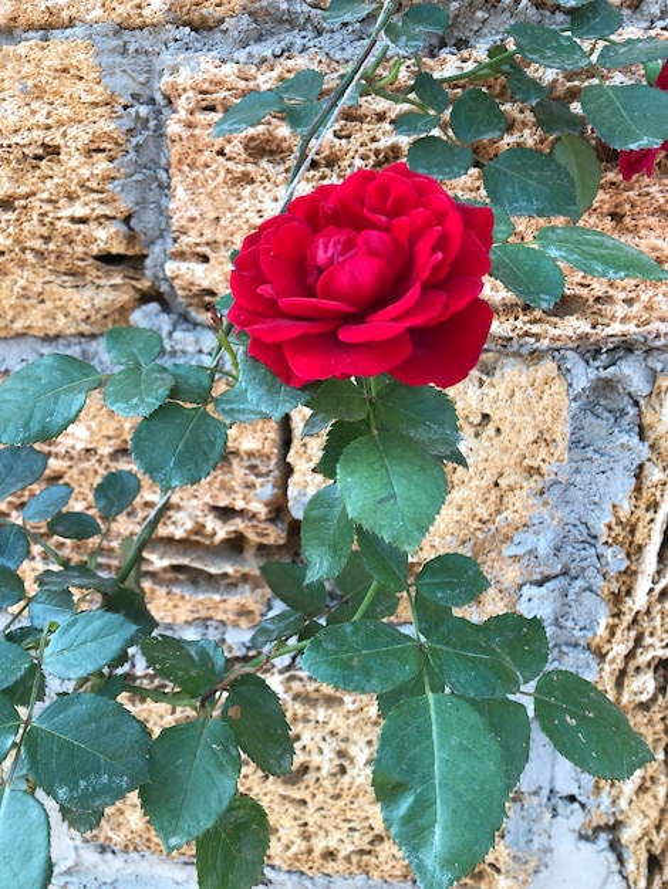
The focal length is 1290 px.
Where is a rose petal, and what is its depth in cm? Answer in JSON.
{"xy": [343, 357], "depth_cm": 39.1}
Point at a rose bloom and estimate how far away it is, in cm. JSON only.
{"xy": [367, 283], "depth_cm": 39.4}
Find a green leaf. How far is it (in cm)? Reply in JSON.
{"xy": [189, 780], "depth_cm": 46.2}
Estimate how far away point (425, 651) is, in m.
0.465
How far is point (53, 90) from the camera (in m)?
0.594
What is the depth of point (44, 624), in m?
0.514
